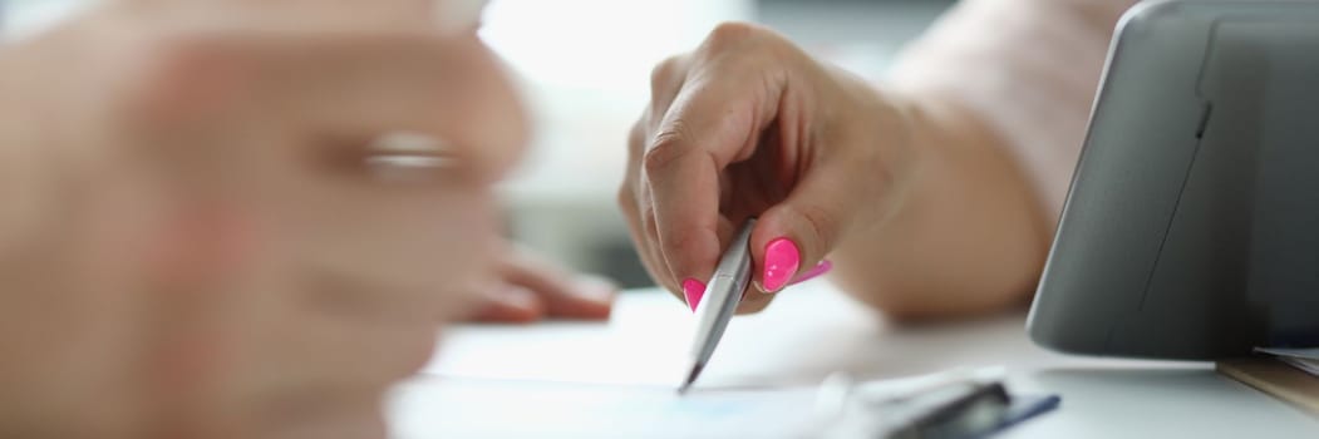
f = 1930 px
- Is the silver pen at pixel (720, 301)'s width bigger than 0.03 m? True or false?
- False
